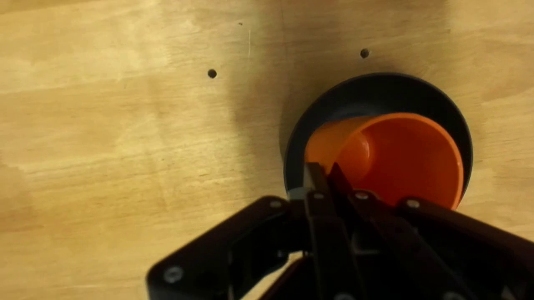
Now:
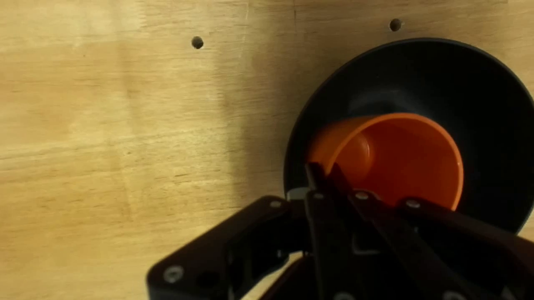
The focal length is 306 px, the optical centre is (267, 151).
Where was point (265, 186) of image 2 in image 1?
[271, 180]
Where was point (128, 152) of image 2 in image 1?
[162, 159]
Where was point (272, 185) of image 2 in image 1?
[276, 179]
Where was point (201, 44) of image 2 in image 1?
[215, 74]
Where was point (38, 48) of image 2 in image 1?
[89, 83]
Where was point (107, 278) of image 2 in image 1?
[150, 256]
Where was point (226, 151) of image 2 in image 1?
[238, 155]
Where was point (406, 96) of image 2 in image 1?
[374, 108]
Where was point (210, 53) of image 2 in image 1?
[223, 81]
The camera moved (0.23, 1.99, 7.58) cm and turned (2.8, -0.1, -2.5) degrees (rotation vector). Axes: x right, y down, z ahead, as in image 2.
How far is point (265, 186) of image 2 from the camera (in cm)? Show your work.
In image 1: (271, 180)
Lens distortion: small
Without the rotation = (271, 180) rotated by (-2.8, 0.1, 2.5) degrees = (270, 195)
Parallax in y = 195 - 186 = 9 px, too small to triangulate
Depth ~ 26.7 cm
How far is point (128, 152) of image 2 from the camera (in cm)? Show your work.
In image 1: (162, 159)
Lens distortion: small
Without the rotation = (162, 159) rotated by (-2.8, 0.1, 2.5) degrees = (162, 169)
Parallax in x = 162 - 128 = 34 px
Pixels from centre = 162 - 267 = -105 px
Depth = (focal length * move right - pixels from centre * move ahead) / parallax = (306 * 0.23 - (-105) * 7.58) / 34 = (70.38 - (-795.9)) / 34 = 866.28 / 34 = 25.5 cm
